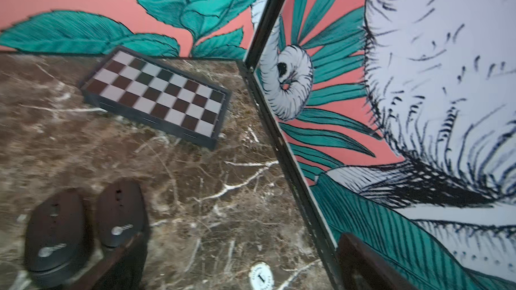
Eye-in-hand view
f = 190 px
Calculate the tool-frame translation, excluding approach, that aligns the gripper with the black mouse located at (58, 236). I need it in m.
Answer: left 0.215 meters; down 0.115 meters
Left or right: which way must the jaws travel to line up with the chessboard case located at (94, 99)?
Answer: left
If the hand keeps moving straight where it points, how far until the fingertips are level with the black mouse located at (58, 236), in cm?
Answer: around 8.5 centimeters
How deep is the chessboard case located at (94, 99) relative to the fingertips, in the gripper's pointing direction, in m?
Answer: around 0.254 meters
